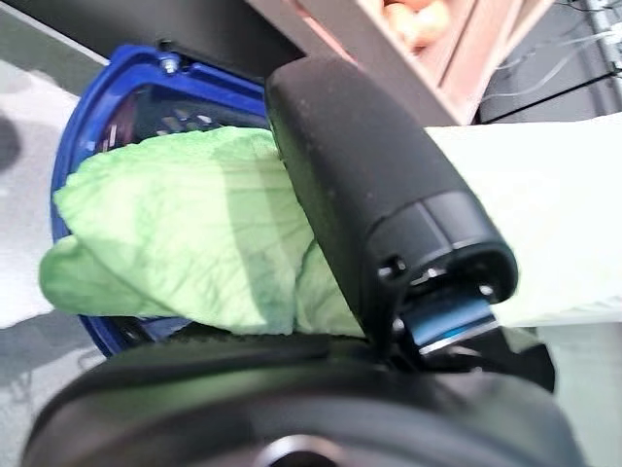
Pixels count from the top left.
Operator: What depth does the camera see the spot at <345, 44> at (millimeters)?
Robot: 321 millimeters
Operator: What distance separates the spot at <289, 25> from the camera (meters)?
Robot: 0.329 meters
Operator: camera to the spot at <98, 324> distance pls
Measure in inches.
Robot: 8.0 inches
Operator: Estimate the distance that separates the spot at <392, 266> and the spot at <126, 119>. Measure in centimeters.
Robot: 32.8 centimeters
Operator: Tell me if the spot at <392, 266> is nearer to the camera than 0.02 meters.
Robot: no
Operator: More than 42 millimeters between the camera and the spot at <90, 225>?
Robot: yes
